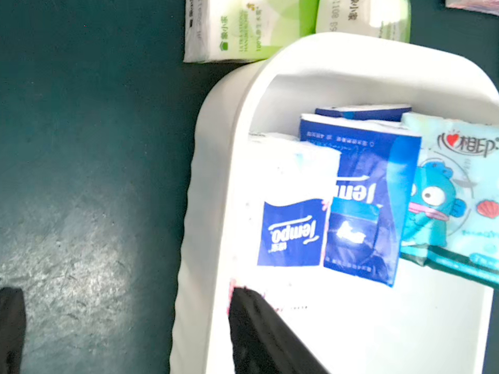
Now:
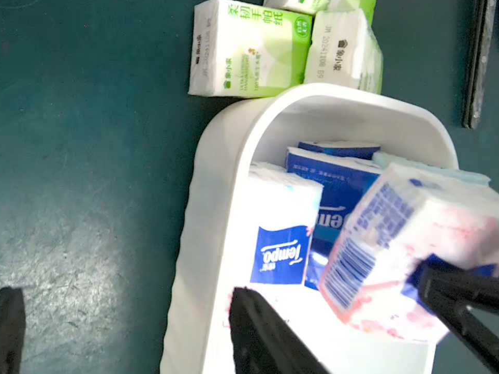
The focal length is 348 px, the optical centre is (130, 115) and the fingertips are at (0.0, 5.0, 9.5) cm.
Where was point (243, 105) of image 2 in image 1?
[243, 69]
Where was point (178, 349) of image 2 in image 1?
[184, 341]
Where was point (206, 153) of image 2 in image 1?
[206, 126]
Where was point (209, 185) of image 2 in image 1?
[210, 161]
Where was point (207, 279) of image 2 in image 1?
[209, 263]
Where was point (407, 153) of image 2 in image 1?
[444, 111]
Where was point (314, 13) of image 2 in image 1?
out of view
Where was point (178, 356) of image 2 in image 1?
[184, 347]
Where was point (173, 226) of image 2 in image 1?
[176, 208]
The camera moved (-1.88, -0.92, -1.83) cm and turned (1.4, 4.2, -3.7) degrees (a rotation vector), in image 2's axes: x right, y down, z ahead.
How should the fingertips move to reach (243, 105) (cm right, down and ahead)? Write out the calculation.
Same point in image 1: (243, 69)
Lens distortion: small
With the camera's turn undone = (243, 69) rotated by (-1.4, -4.2, 3.7) degrees = (218, 85)
Shift in x = 218 - 243 = -25 px
Pixels from centre = 218 - 130 = 88 px
Depth = (focal length · move right - pixels from centre · move ahead) / shift = (348 · (-1.88) - 88 · (-1.83)) / (-25) = (-654.24 - (-161.04)) / (-25) = -493.2 / (-25) = 19.7 cm
Right of the camera = (x - centre x) · depth / focal length = (243 - 130) · 19.7 / 348 = 6.4 cm
Down from the camera = (y - centre y) · depth / focal length = (105 - 115) · 19.7 / 348 = -0.6 cm
From the fingertips = (right, down, depth) - fingertips = (6.4, -0.6, 19.7) - (0.0, 5.0, 9.5) = (6.4, -5.6, 10.2) cm
Would the fingertips close on that exact spot? no
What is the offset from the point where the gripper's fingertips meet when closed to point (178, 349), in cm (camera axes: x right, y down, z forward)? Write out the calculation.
Same point in image 1: (184, 341)
Lens distortion: small
With the camera's turn undone = (184, 341) rotated by (-1.4, -4.2, 3.7) degrees = (144, 354)
Shift in x = 144 - 178 = -34 px
Pixels from centre = 144 - 130 = 14 px
Depth = (focal length · move right - pixels from centre · move ahead) / shift = (348 · (-1.88) - 14 · (-1.83)) / (-34) = (-654.24 - (-25.62)) / (-34) = -628.62 / (-34) = 18.5 cm
Right of the camera ≈ 2.6 cm
Down from the camera ≈ 11.7 cm
From the fingertips = (right, down, depth) - fingertips = (2.6, 11.7, 18.5) - (0.0, 5.0, 9.5) = (2.6, 6.7, 9.0) cm
Would the fingertips close on that exact spot? no
